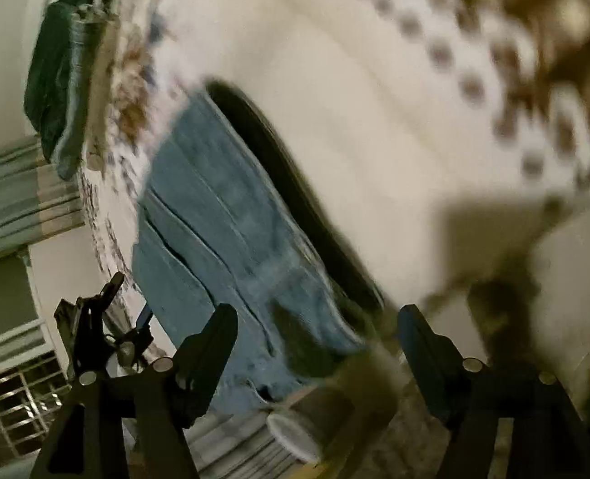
So which is further, pixel column 431, row 213 or pixel column 546, row 139?
a: pixel column 431, row 213 b: pixel column 546, row 139

a: pixel column 431, row 213

Which is farther from the spot the photo was taken from, pixel column 464, row 72 or pixel column 423, row 193?
a: pixel column 464, row 72 b: pixel column 423, row 193

b: pixel column 423, row 193

how far apart pixel column 285, row 187 and pixel column 423, row 193
a: 1.4 in b: 3.2 in

b: 3.2 in

How far is pixel column 475, row 163 from where the picture was taken?
a: 3.6 in b: 5.4 in c: 8.0 in

a: 3.6 in

Which is farther away in this picture, pixel column 387, row 204 or pixel column 285, row 187?
a: pixel column 387, row 204 b: pixel column 285, row 187

b: pixel column 285, row 187

